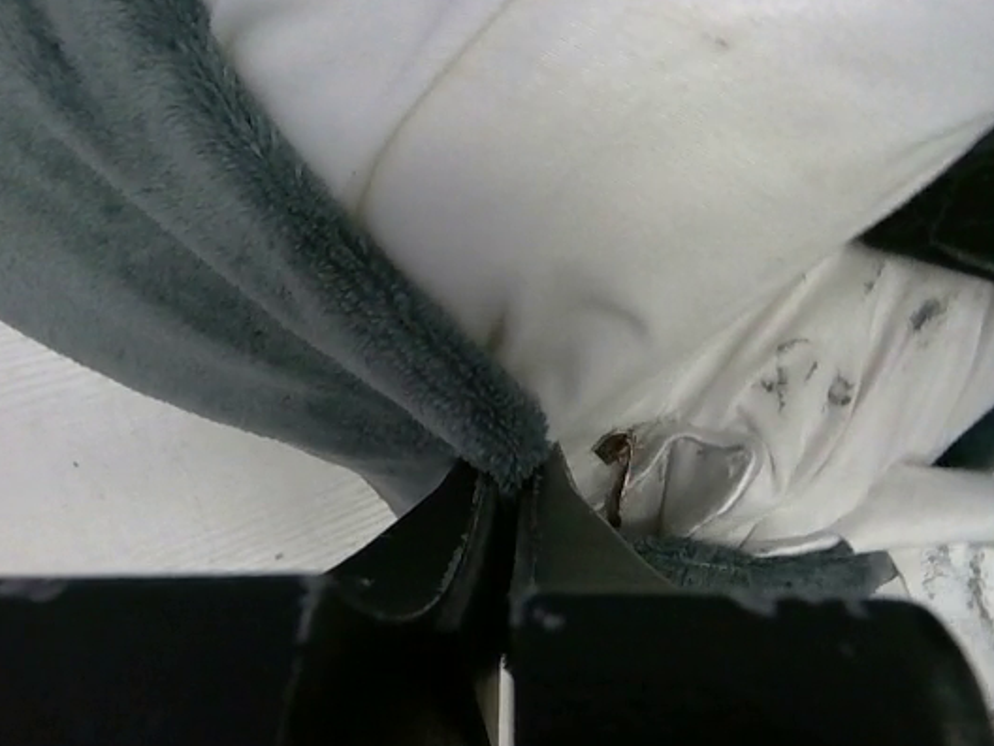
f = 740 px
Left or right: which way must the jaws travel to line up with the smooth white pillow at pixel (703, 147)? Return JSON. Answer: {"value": "right"}
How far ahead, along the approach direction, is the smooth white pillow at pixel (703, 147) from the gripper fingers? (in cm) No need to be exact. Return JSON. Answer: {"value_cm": 2}
